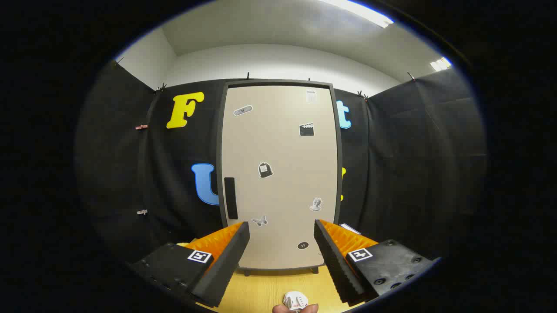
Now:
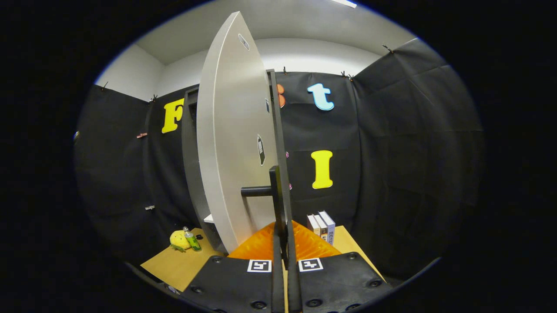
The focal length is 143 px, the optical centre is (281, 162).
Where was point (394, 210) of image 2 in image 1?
[395, 223]
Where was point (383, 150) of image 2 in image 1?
[389, 169]
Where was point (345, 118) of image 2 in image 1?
[358, 137]
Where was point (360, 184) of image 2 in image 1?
[364, 199]
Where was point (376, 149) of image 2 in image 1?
[383, 168]
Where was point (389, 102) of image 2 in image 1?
[401, 127]
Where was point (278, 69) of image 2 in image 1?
[302, 82]
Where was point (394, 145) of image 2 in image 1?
[400, 166]
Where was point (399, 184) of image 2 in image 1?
[401, 200]
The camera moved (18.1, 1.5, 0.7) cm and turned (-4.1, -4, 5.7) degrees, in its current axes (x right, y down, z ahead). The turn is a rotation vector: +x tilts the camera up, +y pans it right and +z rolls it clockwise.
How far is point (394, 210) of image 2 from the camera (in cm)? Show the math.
Same point in image 1: (395, 223)
Lens distortion: too large to triangulate
Depth by eye ≈ 64.8 cm
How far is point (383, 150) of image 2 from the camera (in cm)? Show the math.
Same point in image 1: (389, 169)
Lens distortion: too large to triangulate
Depth by eye ≈ 76.4 cm
